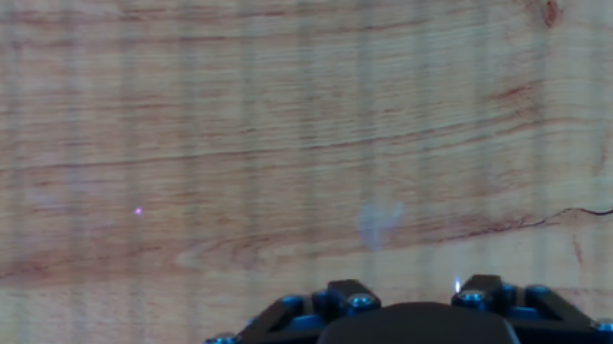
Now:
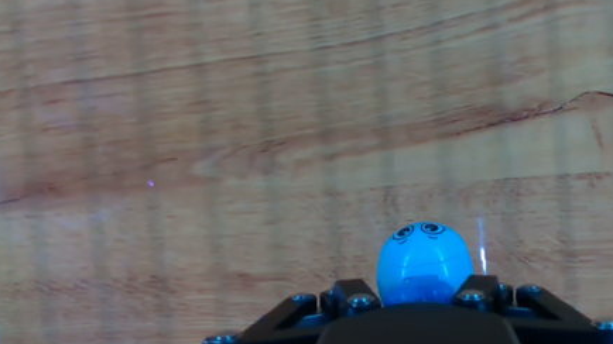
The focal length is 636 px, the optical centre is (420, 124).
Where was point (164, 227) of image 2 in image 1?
[144, 314]
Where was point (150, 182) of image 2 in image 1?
[134, 269]
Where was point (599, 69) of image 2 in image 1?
[583, 187]
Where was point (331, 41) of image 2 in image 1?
[321, 142]
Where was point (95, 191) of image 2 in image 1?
[79, 273]
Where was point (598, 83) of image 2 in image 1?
[581, 200]
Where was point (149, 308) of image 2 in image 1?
out of view
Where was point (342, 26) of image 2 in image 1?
[333, 127]
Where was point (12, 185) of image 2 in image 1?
out of view
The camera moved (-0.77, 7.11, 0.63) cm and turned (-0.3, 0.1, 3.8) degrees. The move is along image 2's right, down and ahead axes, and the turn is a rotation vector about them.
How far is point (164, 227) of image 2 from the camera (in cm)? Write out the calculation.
Match in image 1: (144, 314)
Lens distortion: small
Without the rotation = (144, 314) rotated by (0.3, -0.1, -3.8) degrees = (156, 328)
Disparity in y = 328 - 227 = 101 px
Pixels from centre = 328 - 124 = 204 px
Depth = (focal length × move down - pixels from centre × move ahead) / disparity = (636 × 7.11 - 204 × 0.63) / 101 = (4521.96 - 128.52) / 101 = 4393.44 / 101 = 43.5 cm
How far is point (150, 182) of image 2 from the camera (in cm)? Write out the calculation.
Match in image 1: (134, 269)
Lens distortion: small
Without the rotation = (134, 269) rotated by (0.3, -0.1, -3.8) degrees = (143, 284)
Disparity in y = 284 - 182 = 102 px
Pixels from centre = 284 - 124 = 160 px
Depth = (focal length × move down - pixels from centre × move ahead) / disparity = (636 × 7.11 - 160 × 0.63) / 102 = (4521.96 - 100.8) / 102 = 4421.16 / 102 = 43.3 cm
